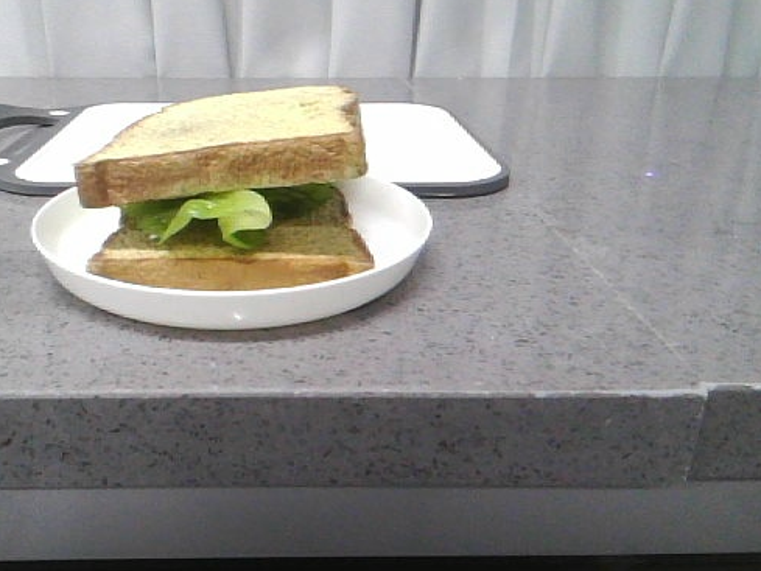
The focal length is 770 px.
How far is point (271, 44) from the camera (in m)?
0.835
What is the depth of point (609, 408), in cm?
26.1
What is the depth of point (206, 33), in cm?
82.1
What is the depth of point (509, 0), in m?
0.833
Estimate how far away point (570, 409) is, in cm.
26.1
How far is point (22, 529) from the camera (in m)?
0.304
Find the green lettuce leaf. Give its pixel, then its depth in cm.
(164, 218), 31.6 cm
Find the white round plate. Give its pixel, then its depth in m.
(66, 234), 0.371 m
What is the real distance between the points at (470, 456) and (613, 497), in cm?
7.7
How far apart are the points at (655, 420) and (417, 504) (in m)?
0.093
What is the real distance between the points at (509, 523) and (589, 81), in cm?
68.7
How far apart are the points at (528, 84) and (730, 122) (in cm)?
25.9
